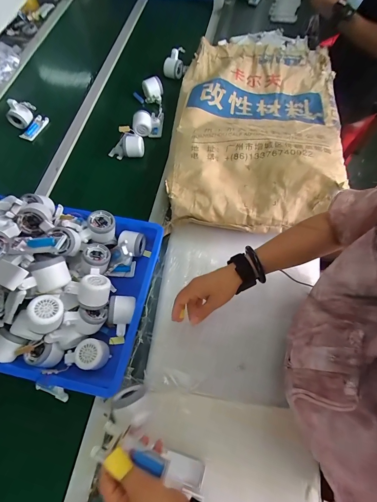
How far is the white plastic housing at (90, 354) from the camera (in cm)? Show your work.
Endpoints: (64, 356), (111, 356)
True span ~ 9.6 cm
Span in pixels = 111 - 64 = 47 px
Focal length ~ 260 px
Distance from the camera = focal length * true span / span in pixels = 260 * 9.6 / 47 = 53.1 cm
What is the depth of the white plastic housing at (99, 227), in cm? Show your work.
Endpoints: (101, 210), (101, 243)
True span ~ 7.7 cm
Span in pixels = 243 - 210 = 33 px
Distance from the camera = focal length * true span / span in pixels = 260 * 7.7 / 33 = 60.7 cm
